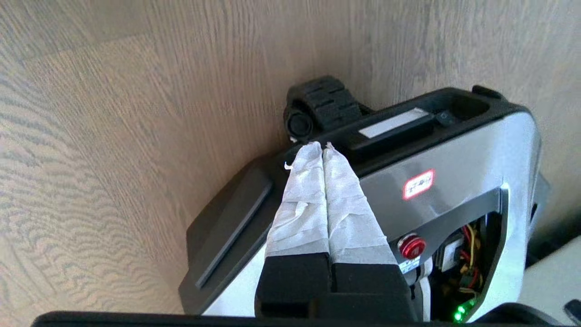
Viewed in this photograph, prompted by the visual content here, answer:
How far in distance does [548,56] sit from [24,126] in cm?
96.7

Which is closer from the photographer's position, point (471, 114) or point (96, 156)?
point (471, 114)

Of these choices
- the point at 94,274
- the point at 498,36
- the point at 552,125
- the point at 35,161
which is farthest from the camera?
the point at 552,125

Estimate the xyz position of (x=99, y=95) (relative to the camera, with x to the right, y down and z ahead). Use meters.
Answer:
(-0.226, -0.084, 0.339)

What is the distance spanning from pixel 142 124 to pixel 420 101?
332 millimetres

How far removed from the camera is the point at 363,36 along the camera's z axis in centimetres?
45.4

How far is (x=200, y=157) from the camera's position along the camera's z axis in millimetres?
430

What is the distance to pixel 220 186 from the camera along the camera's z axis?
46.7 cm

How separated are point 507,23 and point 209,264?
2.256ft

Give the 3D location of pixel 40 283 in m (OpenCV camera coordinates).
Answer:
(-0.353, 0.162, 0.405)

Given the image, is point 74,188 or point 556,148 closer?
point 74,188

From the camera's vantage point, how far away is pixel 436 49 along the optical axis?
1.758 ft

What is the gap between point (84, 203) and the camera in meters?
0.39

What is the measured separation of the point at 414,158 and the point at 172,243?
0.40 metres

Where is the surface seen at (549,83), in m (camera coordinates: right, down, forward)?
(0.631, -0.205, 0.716)

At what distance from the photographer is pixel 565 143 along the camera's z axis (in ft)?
2.96

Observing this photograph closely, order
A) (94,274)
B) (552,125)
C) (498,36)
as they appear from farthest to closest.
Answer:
(552,125) → (498,36) → (94,274)

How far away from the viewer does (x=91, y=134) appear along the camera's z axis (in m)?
0.35

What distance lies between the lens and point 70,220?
386 mm

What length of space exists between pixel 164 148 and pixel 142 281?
241mm

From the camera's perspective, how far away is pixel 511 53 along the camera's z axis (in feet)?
2.01

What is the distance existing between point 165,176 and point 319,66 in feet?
0.92

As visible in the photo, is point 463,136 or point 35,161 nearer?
point 463,136
